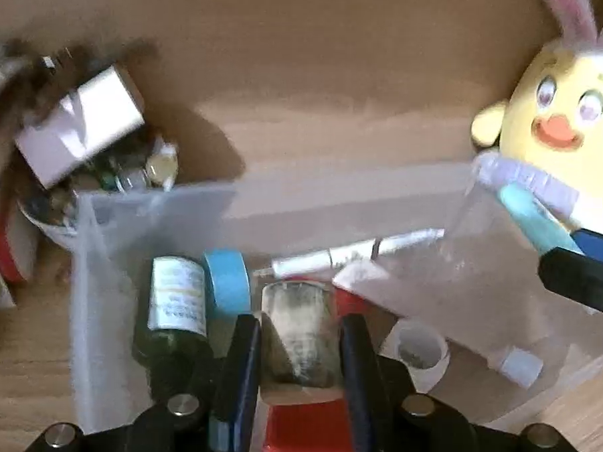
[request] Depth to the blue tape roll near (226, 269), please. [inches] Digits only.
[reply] 8
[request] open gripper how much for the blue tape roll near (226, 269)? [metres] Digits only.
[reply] 0.02
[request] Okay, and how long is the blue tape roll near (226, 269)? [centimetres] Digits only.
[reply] 4
